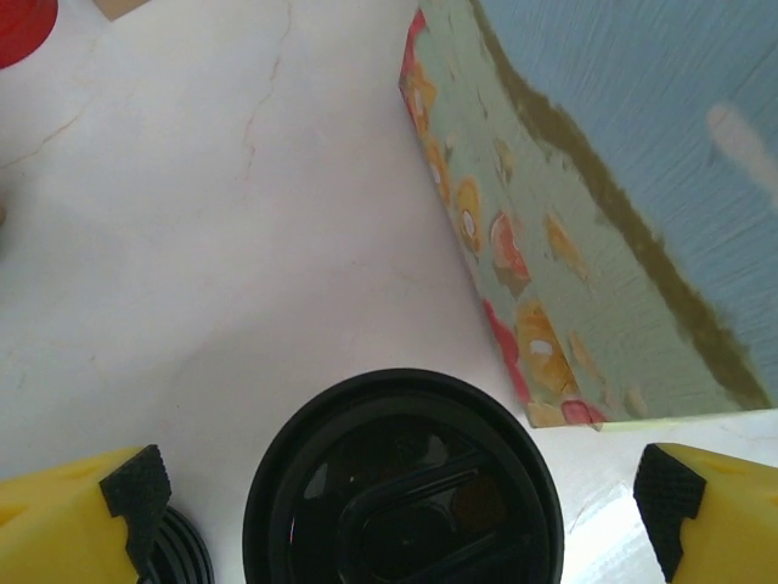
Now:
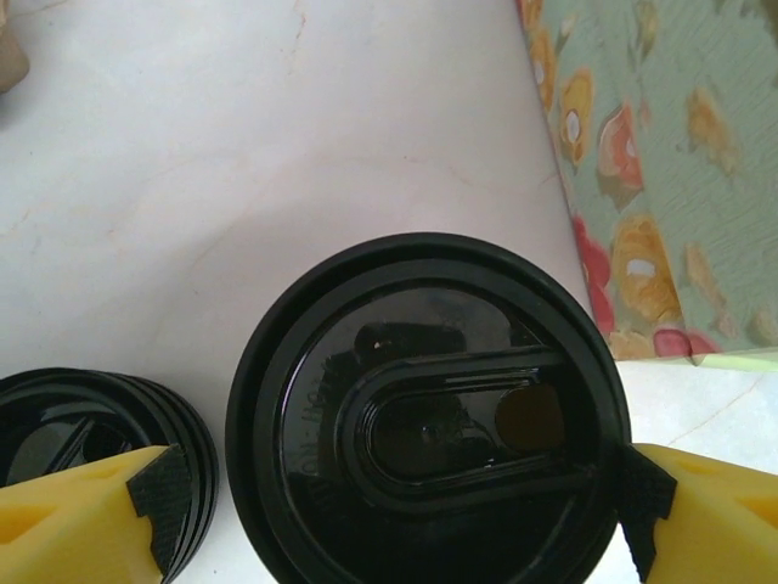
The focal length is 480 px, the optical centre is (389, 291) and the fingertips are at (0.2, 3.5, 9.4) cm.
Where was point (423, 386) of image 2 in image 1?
[393, 501]
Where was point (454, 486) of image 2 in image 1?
[431, 575]
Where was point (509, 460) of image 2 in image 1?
[469, 543]
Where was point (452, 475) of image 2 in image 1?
[428, 567]
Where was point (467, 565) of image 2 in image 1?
out of view
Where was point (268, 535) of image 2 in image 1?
out of view
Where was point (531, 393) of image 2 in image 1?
[476, 484]
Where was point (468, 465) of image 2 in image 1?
[438, 556]
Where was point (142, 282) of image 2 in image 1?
[127, 403]
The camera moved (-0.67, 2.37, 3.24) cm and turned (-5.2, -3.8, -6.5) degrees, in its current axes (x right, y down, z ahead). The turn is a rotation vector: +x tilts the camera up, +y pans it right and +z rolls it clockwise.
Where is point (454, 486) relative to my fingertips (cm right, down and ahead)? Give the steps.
Same point in image 1: (431, 575)
Lens distortion: small
Corrected for the turn = (431, 575) rotated by (5.2, 3.8, 6.5) degrees = (432, 525)
Parallax in y = 525 - 486 = 39 px
Pixels from centre = 525 - 291 = 234 px
Depth = (focal length · move down - pixels from centre · move ahead) / parallax = (480 · 2.37 - 234 · 3.24) / 39 = (1137.6 - 758.16) / 39 = 379.44 / 39 = 9.7 cm
Right of the camera = (x - centre x) · depth / focal length = (454 - 389) · 9.7 / 480 = 1.3 cm
Down from the camera = (y - centre y) · depth / focal length = (486 - 291) · 9.7 / 480 = 3.9 cm
From the fingertips = (right, down, depth) - fingertips = (1.3, 3.9, 9.7) - (0.2, 3.5, 9.4) = (1.1, 0.4, 0.3) cm
Is that point where the fingertips would close? yes
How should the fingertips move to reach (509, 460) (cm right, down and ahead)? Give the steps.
Same point in image 1: (469, 543)
Lens distortion: small
Corrected for the turn = (469, 543) rotated by (5.2, 3.8, 6.5) degrees = (472, 501)
Parallax in y = 501 - 460 = 41 px
Pixels from centre = 501 - 291 = 210 px
Depth = (focal length · move down - pixels from centre · move ahead) / parallax = (480 · 2.37 - 210 · 3.24) / 41 = (1137.6 - 680.4) / 41 = 457.2 / 41 = 11.2 cm
Right of the camera = (x - centre x) · depth / focal length = (509 - 389) · 11.2 / 480 = 2.8 cm
Down from the camera = (y - centre y) · depth / focal length = (460 - 291) · 11.2 / 480 = 3.9 cm
From the fingertips = (right, down, depth) - fingertips = (2.8, 3.9, 11.2) - (0.2, 3.5, 9.4) = (2.6, 0.4, 1.8) cm
Is that point where the fingertips would close? maybe
